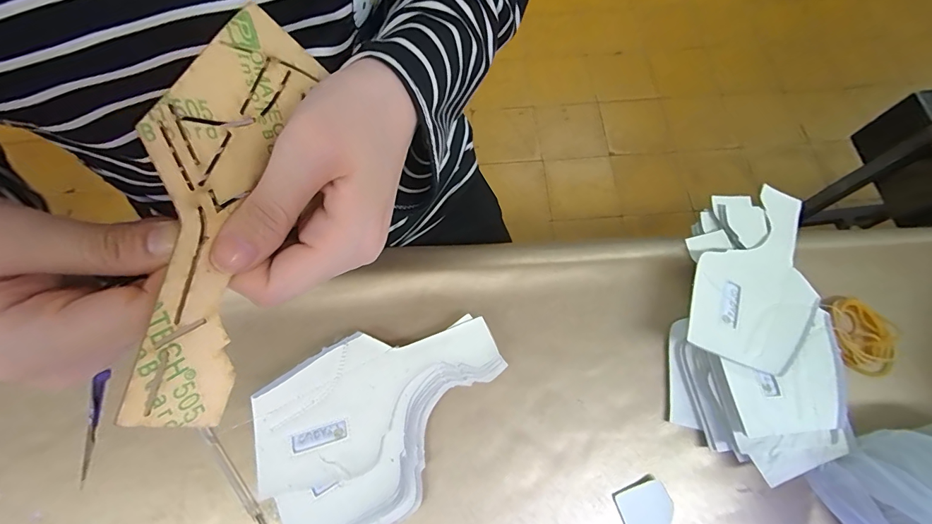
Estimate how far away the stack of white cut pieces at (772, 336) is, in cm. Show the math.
Endpoints: (714, 195), (782, 484)
Actual span ≈ 21.4 cm
Apparent span = √((782 − 714)² + (484 − 195)²) = 297 px
Focal length ≈ 410 px
Distance from the camera = focal length × actual span / apparent span = 410 × 21.4 / 297 = 29.5 cm
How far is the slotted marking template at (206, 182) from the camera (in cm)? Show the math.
Endpoints: (257, 5), (131, 426)
Actual span ≈ 16.3 cm
Apparent span = √((257 − 131)² + (426 − 5)²) = 439 px
Distance from the camera = focal length × actual span / apparent span = 410 × 16.3 / 439 = 15.2 cm
